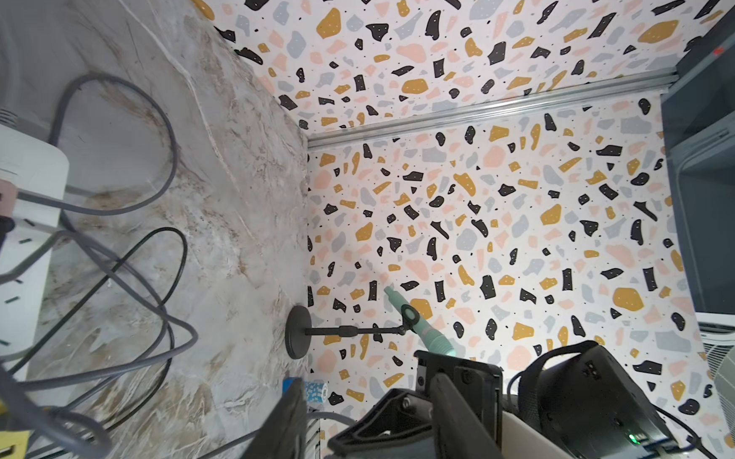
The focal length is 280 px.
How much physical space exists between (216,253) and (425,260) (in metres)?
0.526

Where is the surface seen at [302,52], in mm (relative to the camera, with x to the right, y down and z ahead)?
(-135, -342, 587)

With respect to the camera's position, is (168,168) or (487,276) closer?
(168,168)

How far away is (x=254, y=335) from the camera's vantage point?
0.522 m

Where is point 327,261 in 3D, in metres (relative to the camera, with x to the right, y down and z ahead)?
(-0.119, 0.091, 0.836)

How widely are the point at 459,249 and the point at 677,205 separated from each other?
0.581m

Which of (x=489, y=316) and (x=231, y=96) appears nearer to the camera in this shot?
(x=231, y=96)

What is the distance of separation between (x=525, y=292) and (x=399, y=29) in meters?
0.650

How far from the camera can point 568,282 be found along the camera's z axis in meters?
0.719

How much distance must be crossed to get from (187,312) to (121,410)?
0.116 metres

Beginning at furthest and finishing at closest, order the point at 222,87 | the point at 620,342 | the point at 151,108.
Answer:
1. the point at 620,342
2. the point at 222,87
3. the point at 151,108

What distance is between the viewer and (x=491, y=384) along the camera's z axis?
165 mm

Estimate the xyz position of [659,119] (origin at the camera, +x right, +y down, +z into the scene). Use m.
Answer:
(0.744, -0.263, 0.719)

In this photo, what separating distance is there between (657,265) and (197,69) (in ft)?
3.464

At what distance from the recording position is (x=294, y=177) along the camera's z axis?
0.732m

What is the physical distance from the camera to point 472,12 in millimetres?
523

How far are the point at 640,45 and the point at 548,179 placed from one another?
0.308 m

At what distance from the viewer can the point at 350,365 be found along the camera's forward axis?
786 mm

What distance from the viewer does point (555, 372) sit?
20.6 centimetres

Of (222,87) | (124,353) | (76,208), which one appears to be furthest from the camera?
(222,87)

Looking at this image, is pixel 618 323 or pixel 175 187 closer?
pixel 175 187

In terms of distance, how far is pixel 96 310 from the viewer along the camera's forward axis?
11.28 inches

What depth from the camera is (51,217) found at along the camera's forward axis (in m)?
0.242
